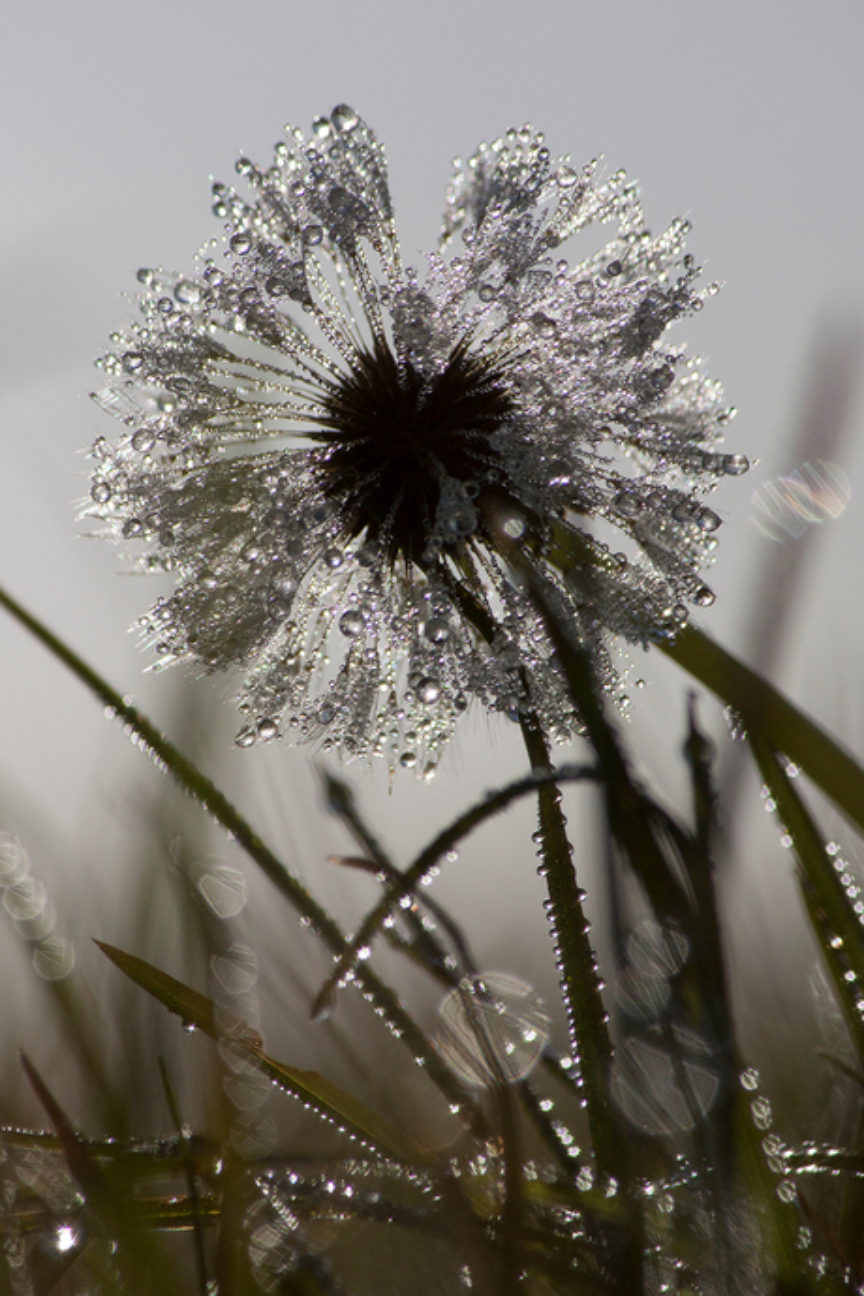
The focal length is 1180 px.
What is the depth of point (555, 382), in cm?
6.8
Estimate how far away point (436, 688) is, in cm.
6.3
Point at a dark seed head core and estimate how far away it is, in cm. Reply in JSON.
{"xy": [408, 442], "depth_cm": 7.2}
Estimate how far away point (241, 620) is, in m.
0.07
